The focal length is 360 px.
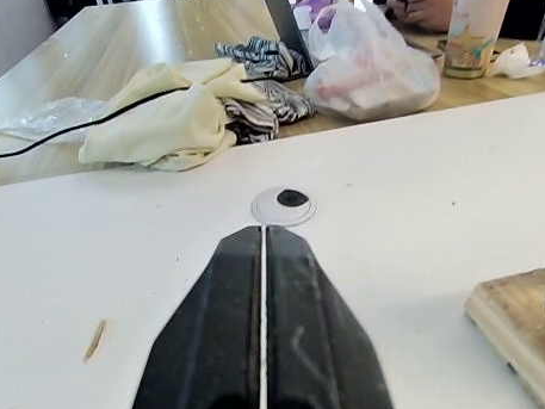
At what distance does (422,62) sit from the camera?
1.546 feet

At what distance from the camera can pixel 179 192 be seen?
0.342m

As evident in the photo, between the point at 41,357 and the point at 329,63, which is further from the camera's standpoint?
the point at 329,63

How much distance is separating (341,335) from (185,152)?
342 mm

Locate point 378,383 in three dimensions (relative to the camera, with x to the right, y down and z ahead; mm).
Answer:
(16, 28, 57)

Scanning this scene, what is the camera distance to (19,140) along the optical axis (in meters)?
0.456

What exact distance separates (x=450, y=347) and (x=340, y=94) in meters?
0.353

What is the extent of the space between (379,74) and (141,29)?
2.442 feet

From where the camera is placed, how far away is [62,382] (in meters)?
0.201

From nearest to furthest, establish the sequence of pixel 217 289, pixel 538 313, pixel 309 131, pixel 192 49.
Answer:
pixel 217 289
pixel 538 313
pixel 309 131
pixel 192 49

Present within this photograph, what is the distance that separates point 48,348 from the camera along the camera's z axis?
217 millimetres

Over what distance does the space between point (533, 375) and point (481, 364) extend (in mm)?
28

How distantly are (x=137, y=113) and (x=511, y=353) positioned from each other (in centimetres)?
37.1

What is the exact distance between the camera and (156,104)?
0.381 m

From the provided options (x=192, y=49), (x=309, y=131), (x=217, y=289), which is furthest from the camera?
(x=192, y=49)

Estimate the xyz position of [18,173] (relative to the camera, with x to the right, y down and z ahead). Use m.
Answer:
(-0.282, -0.034, 0.386)

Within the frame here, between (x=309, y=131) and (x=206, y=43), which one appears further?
(x=206, y=43)

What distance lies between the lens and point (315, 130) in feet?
1.516

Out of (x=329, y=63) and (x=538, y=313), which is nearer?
(x=538, y=313)

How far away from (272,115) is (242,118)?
0.044 metres

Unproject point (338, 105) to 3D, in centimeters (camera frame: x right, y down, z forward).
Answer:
(8.7, -13.2, 48.5)

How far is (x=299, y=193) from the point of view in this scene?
1.082 feet

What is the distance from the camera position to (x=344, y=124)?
474 mm
